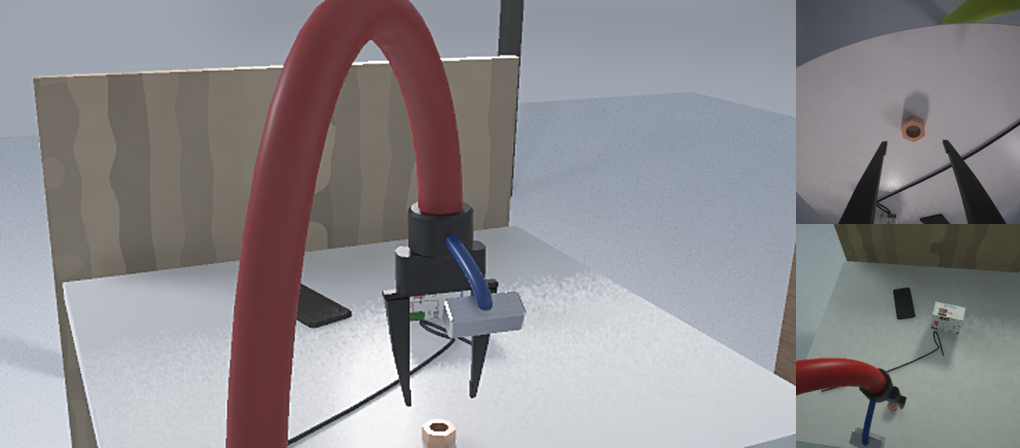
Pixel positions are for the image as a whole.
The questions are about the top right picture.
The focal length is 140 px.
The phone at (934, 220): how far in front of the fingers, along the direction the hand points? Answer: 40 millimeters.
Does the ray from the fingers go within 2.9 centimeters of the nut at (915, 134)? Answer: Yes.
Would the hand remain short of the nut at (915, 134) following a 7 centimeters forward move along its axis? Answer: No.
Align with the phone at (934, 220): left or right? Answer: Right.
